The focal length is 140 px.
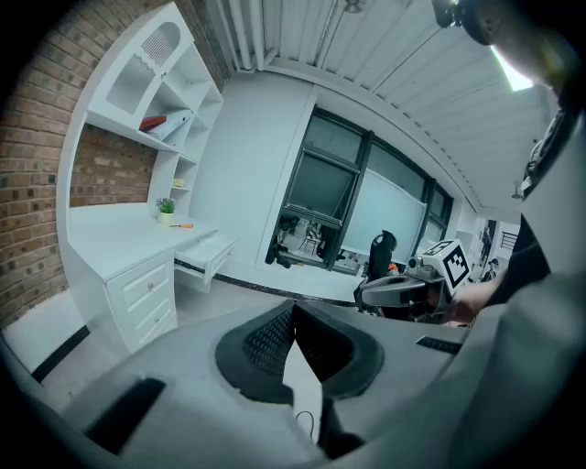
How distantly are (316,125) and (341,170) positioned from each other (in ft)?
2.576

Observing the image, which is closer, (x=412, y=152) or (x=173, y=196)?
(x=173, y=196)

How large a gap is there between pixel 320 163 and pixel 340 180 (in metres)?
0.385

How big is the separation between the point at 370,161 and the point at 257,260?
2187mm

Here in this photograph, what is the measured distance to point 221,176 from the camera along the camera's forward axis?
1345mm

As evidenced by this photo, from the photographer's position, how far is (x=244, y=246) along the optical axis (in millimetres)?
1528

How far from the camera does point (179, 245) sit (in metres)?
0.615

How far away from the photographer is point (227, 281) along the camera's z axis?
5.169ft

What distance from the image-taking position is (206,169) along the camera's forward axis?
1.305 metres

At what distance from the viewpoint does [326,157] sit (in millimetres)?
1715

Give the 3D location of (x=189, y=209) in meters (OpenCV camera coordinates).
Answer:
(-1.183, -0.259, 1.356)

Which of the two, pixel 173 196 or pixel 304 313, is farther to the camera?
pixel 173 196

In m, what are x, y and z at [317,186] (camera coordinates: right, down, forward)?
(0.337, -0.652, 1.908)

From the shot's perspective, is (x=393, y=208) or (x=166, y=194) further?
(x=393, y=208)

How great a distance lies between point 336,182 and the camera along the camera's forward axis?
1932mm

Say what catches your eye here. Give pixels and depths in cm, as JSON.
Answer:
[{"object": "screwdriver", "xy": [184, 225], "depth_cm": 83.7}]

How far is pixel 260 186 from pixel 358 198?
1395mm

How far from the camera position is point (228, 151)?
130.6cm
